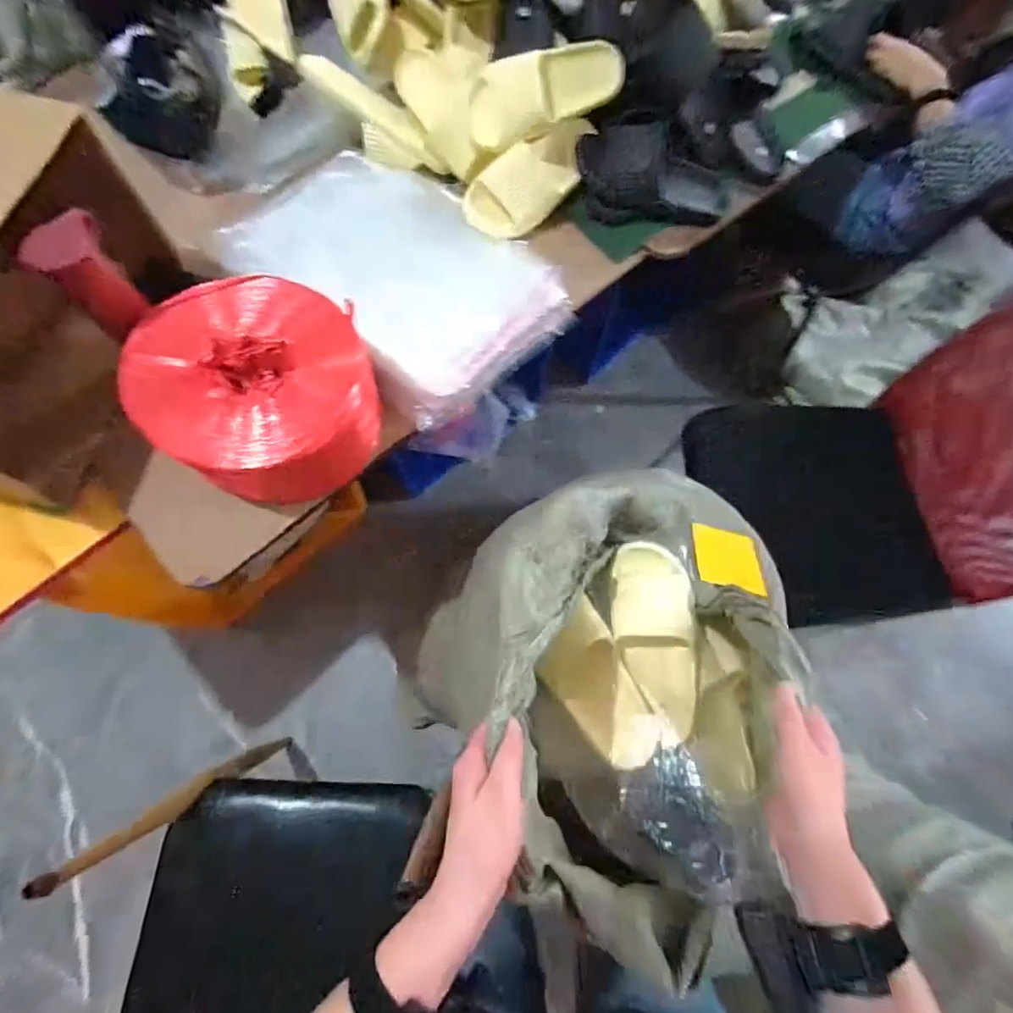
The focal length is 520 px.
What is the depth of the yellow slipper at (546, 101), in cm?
80.1
